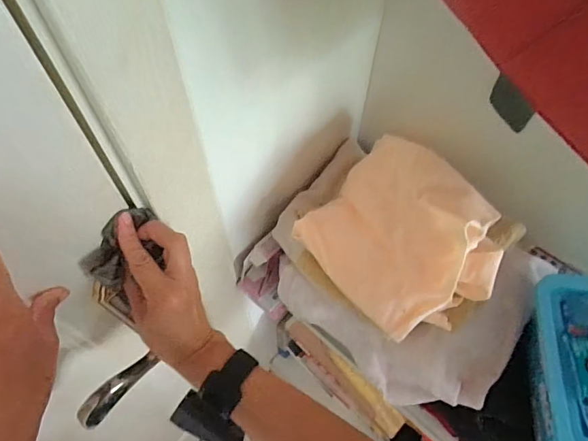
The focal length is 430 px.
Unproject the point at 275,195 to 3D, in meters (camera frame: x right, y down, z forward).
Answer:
(-0.025, -0.033, 0.577)

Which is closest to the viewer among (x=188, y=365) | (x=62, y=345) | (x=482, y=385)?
(x=188, y=365)

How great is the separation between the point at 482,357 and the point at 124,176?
0.426 m

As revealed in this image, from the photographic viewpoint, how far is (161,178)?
36.3cm

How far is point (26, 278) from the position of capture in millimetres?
339

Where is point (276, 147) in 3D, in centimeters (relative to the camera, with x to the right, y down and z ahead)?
(-2.0, -8.6, 50.7)

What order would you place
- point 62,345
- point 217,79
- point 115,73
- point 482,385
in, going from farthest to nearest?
point 482,385 > point 62,345 > point 217,79 > point 115,73

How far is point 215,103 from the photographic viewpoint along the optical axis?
1.192ft

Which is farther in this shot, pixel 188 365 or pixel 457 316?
pixel 457 316

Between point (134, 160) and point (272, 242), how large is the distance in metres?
0.296

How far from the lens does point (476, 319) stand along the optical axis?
1.616 ft

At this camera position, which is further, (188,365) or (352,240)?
(352,240)

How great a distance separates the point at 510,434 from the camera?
50.5cm

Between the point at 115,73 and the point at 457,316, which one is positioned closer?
the point at 115,73

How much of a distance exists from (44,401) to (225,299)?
365 mm

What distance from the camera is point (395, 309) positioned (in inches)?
17.88

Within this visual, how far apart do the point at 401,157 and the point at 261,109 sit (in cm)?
18.6

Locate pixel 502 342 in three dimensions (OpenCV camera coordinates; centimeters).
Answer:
(23.8, 13.9, 50.1)

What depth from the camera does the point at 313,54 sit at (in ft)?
1.432

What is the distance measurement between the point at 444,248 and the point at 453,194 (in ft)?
0.211

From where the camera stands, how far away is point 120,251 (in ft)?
1.217

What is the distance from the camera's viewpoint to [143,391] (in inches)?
33.99

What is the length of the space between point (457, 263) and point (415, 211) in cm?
7.5
